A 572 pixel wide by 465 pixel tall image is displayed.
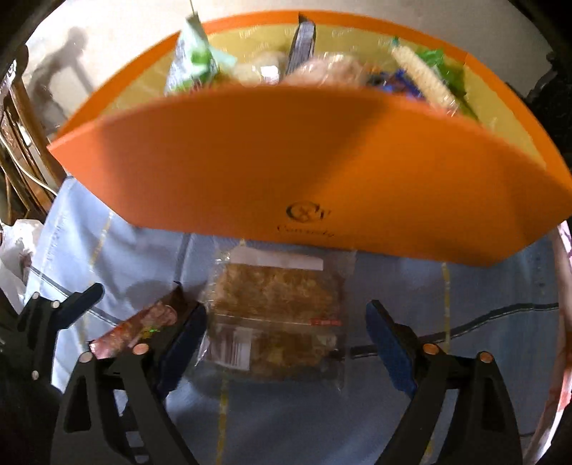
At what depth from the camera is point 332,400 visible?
10.8cm

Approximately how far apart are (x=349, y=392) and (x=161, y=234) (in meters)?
0.182

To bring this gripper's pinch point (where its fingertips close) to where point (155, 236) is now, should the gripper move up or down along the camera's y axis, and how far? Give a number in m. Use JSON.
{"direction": "up", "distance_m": 0.042}

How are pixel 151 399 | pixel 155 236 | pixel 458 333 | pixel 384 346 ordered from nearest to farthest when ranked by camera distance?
pixel 151 399, pixel 384 346, pixel 458 333, pixel 155 236

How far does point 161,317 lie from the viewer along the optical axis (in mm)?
113

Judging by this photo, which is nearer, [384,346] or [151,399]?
[151,399]

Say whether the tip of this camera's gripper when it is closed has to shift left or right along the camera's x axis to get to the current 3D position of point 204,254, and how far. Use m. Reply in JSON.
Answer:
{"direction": "left", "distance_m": 0.061}

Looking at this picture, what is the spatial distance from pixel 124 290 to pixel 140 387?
0.137 metres

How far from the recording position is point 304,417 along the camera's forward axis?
0.339 ft

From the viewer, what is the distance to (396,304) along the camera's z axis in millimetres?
135

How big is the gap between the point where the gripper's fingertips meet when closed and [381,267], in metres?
0.070

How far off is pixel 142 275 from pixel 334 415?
0.174 metres

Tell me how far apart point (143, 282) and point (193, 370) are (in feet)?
0.272

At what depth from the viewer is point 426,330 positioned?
12.6cm

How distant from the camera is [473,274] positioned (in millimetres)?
137

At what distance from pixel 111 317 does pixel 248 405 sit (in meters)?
0.137

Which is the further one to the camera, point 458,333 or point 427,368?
point 458,333

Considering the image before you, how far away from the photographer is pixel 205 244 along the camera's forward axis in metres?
0.155

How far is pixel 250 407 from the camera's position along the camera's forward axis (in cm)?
10.6

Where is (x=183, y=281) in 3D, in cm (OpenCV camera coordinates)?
(-7.5, 2.7, 14.5)

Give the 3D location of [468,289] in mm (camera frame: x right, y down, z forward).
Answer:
(149, 37, 133)

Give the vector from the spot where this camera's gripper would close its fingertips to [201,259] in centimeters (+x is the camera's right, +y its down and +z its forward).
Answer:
(-6.3, -2.6, 2.1)

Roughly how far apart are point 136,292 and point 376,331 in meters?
0.175

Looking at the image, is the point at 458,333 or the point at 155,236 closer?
the point at 458,333

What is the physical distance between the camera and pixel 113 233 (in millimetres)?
169

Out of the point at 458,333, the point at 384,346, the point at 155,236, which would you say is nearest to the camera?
the point at 384,346

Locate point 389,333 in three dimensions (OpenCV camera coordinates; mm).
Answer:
(45, 40, 85)
